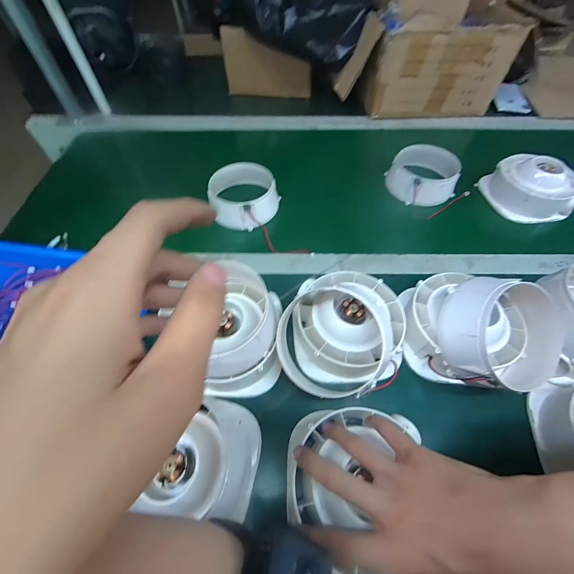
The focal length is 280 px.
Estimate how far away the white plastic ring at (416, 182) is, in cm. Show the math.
Endpoints: (384, 175), (460, 175)
Real size ≈ 14.4 cm
Size in the image = 460 - 384 = 76 px
Depth = focal length × real size / size in the image = 280 × 14.4 / 76 = 53.1 cm
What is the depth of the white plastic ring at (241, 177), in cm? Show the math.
Endpoints: (207, 196), (280, 196)
Real size ≈ 13.1 cm
Size in the image = 280 - 207 = 73 px
Depth = focal length × real size / size in the image = 280 × 13.1 / 73 = 50.2 cm
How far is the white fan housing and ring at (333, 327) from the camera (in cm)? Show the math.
Endpoints: (276, 335), (404, 334)
Real size ≈ 15.8 cm
Size in the image = √((404 - 276)² + (335 - 334)²) = 128 px
Depth = focal length × real size / size in the image = 280 × 15.8 / 128 = 34.6 cm
